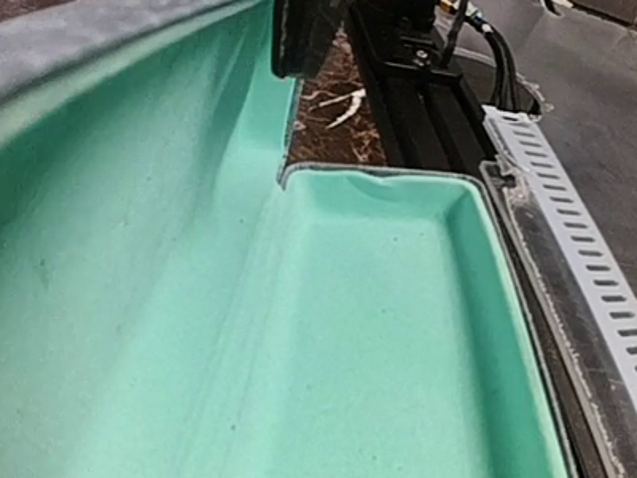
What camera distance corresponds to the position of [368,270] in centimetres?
14.8

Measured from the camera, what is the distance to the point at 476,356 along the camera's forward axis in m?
0.120

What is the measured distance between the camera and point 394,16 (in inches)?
16.18

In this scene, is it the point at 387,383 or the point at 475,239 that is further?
the point at 475,239

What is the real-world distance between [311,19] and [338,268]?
0.235 ft

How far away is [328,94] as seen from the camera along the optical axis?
337 mm

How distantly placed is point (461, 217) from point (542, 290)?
4.29 inches

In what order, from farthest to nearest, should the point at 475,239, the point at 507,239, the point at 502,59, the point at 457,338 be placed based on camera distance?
1. the point at 502,59
2. the point at 507,239
3. the point at 475,239
4. the point at 457,338

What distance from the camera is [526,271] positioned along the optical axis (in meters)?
0.260

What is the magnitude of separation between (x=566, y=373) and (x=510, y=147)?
0.550 ft

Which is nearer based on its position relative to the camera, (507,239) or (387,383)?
(387,383)

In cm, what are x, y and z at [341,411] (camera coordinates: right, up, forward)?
(0.4, -3.5, 10.8)

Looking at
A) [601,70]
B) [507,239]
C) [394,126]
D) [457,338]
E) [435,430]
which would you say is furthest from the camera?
[601,70]

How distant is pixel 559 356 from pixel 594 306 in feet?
0.143

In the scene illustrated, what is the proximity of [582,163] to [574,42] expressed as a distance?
10.49 inches

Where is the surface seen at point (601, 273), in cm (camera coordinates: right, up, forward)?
(15.4, -1.8, 27.0)

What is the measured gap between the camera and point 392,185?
0.172 meters

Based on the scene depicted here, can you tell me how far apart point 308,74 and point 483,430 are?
8.0cm

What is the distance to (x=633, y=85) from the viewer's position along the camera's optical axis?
49.3 cm

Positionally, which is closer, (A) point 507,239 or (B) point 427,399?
(B) point 427,399

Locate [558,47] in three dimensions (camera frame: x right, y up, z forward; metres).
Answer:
(0.245, 0.202, 0.505)

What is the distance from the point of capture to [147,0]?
5.6 centimetres

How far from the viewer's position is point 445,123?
1.130 ft
